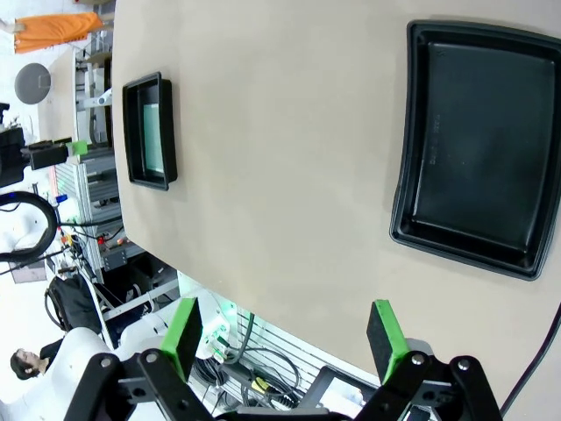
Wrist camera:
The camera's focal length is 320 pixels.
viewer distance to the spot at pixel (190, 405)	7.7 centimeters.
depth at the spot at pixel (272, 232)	39.4 centimeters.
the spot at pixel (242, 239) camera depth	43.2 centimeters.
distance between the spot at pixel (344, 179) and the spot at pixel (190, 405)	26.8 centimeters.
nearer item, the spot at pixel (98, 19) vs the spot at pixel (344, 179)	The spot at pixel (344, 179).
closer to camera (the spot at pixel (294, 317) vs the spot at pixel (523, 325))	The spot at pixel (523, 325).
